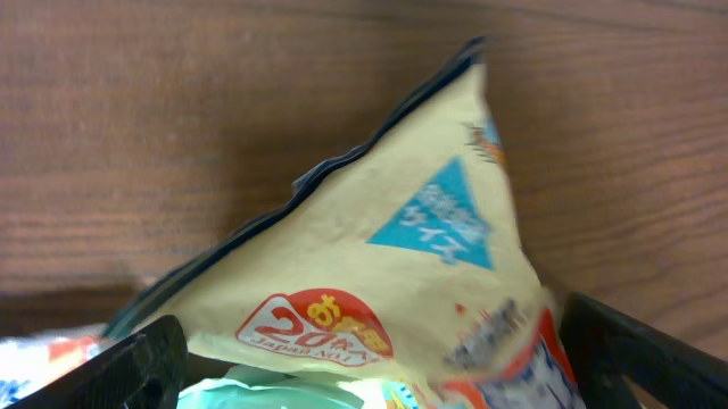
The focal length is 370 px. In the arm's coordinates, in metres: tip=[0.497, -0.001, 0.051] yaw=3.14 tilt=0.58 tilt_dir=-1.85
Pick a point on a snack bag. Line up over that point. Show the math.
Snack bag: pixel (372, 284)
Where the gripper would land: (359, 338)
Gap right in the picture: about 0.002 m
Gap up in the picture: about 0.014 m
Picture right, in the arm's axes = (cos(yaw), sin(yaw)) = (cos(3.14), sin(3.14)) = (-1.000, 0.002)
Picture up, in the arm's axes = (-sin(yaw), cos(yaw)) = (-0.002, -1.000)
Move = gap right * picture right + gap up * picture up = 0.002 * (-1.000, 0.002) + 0.014 * (-0.002, -1.000) = (-0.002, -0.014) m
New position = tip + move = (0.497, -0.001) + (-0.002, -0.014) = (0.495, -0.015) m
Distance to move = sqrt((-0.002)^2 + (-0.014)^2) = 0.014 m
Already lined up (within 0.02 m)? 0.014 < 0.02, so yes
